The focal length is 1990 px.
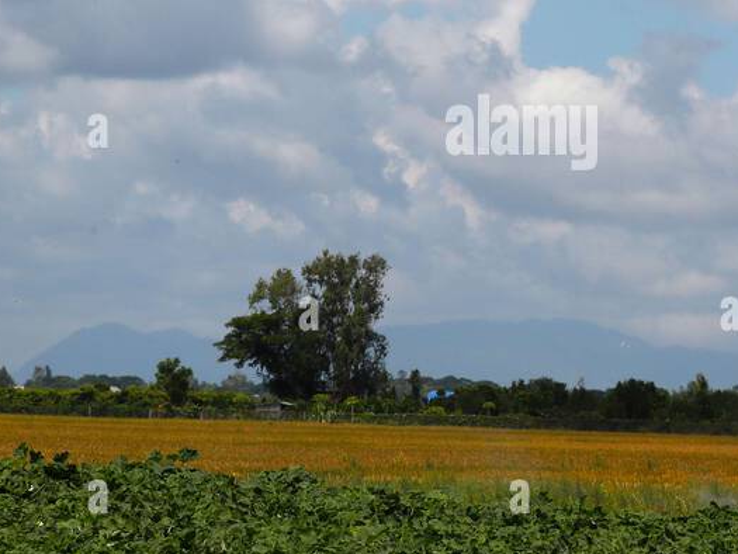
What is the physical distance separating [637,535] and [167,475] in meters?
6.94

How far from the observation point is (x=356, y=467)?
59.6 meters

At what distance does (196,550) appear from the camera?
1940cm

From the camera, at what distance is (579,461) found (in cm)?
7176

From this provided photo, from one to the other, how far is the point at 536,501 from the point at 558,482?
1172 cm

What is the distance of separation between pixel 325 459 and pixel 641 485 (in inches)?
845

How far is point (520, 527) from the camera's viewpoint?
24.9 m

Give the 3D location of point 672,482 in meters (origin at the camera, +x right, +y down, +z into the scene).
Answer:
(8.44, 5.74, 55.07)

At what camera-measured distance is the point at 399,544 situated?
21.4 m

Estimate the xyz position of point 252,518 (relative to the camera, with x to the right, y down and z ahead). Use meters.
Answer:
(-1.40, 2.91, 24.30)

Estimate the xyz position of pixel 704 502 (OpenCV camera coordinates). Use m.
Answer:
(6.81, 4.59, 40.12)

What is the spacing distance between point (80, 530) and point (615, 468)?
151 ft

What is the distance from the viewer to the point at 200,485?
27.6m

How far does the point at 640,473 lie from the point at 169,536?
44.1 metres

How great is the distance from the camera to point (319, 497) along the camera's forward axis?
90.6 feet

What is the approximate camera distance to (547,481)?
49044 millimetres

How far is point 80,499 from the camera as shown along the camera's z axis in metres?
24.2
